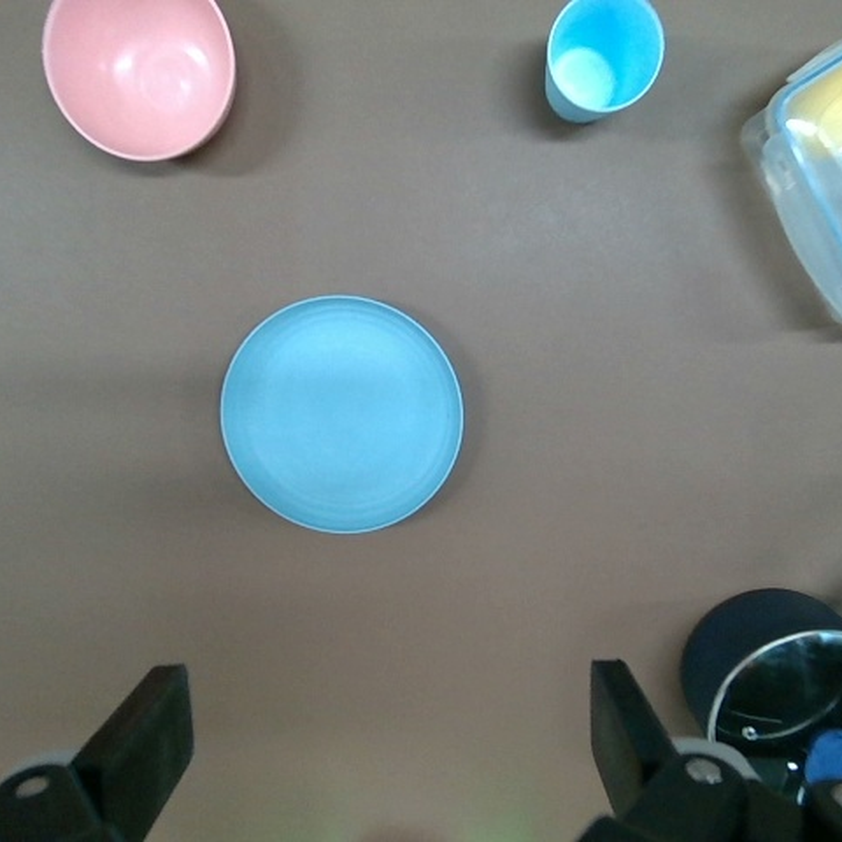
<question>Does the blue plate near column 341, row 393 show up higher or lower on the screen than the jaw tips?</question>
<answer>Higher</answer>
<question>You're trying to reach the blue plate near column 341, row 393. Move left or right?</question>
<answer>Left</answer>
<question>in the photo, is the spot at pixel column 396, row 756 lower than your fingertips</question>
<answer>Yes</answer>
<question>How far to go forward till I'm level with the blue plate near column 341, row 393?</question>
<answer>16.3 inches</answer>
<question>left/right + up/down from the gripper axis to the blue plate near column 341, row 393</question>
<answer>Left by 2.6 inches and up by 1.5 inches</answer>
